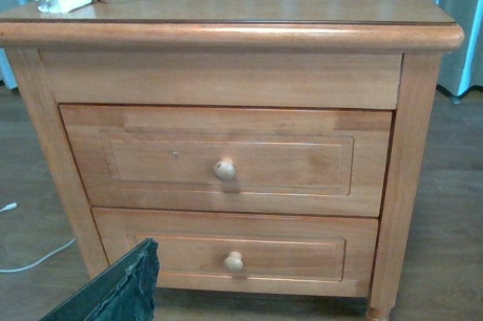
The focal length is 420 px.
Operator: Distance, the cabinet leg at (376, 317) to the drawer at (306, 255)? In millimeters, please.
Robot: 174 millimeters
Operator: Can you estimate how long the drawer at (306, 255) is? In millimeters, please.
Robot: 373 millimeters
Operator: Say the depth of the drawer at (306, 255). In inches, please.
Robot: 22.2 inches
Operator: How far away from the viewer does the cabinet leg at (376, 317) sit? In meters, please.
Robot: 0.637 meters
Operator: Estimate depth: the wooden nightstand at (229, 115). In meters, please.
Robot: 0.461 meters
